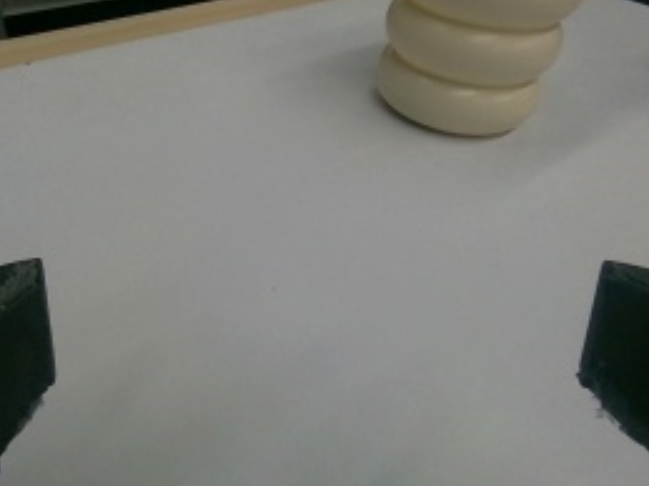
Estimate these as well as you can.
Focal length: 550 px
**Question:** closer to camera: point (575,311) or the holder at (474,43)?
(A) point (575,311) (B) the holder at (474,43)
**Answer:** (A)

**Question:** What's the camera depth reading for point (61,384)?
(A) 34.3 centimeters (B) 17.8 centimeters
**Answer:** (B)

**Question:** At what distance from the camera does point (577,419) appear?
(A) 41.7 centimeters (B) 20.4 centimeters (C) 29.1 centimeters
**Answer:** (B)

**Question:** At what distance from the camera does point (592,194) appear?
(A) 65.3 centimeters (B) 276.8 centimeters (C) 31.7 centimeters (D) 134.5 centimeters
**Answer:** (C)

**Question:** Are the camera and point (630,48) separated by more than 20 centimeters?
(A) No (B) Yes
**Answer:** (B)

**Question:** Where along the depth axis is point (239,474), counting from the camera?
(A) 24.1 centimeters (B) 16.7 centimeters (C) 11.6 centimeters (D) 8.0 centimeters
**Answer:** (B)

